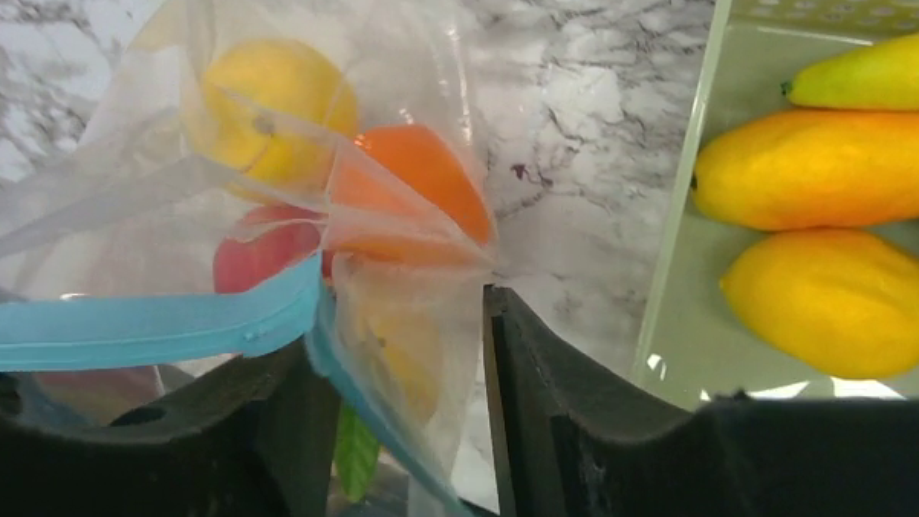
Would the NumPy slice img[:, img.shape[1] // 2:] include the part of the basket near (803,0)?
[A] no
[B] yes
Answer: B
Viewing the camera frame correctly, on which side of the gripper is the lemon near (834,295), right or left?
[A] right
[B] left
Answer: A
